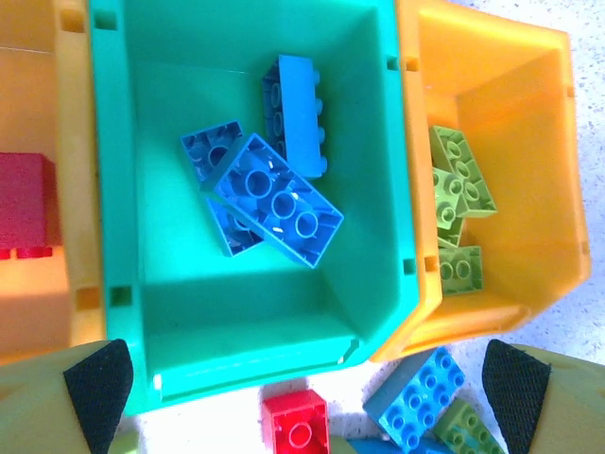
Prompt: Figure out the three-component gripper-frame offset to the yellow-orange container at pixel (534, 123). Use m.
Response: 0.134m right, 0.029m up, 0.157m forward

Prompt: How would you describe where the green container at pixel (115, 170) is, relative to the fingers, on all three gripper axes? Use m.
Response: 0.061m left, 0.036m up, 0.042m forward

